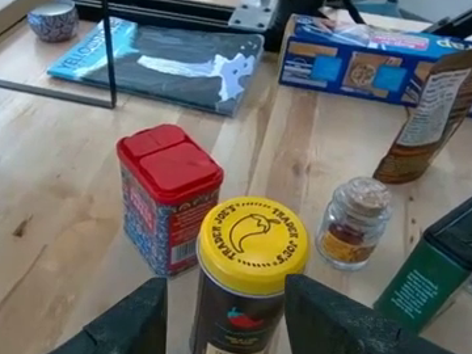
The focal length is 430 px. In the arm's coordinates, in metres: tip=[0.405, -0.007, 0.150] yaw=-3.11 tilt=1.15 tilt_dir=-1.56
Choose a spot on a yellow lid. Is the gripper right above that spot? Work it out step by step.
Yellow lid: pixel (253, 235)
Where the gripper would land: below the image
Error right in the image ~ 0.022 m
Error up in the image ~ 0.063 m
Image right, in the arm's axes = (cos(yaw), sin(yaw)) = (cos(-3.11), sin(-3.11)) = (-1.000, -0.032)
Image up, in the arm's axes = (-sin(yaw), cos(yaw)) = (0.032, -1.000)
Move = error right * image right + error up * image up = 0.022 * (-1.000, -0.032) + 0.063 * (0.032, -1.000) = (-0.020, -0.064) m
New position = tip + move = (0.405, -0.007) + (-0.020, -0.064) = (0.385, -0.071) m
Distance to move = sqrt((-0.020)**2 + (-0.064)**2) = 0.067 m
Lined up (within 0.02 m)? 0.067 >= 0.02, so no
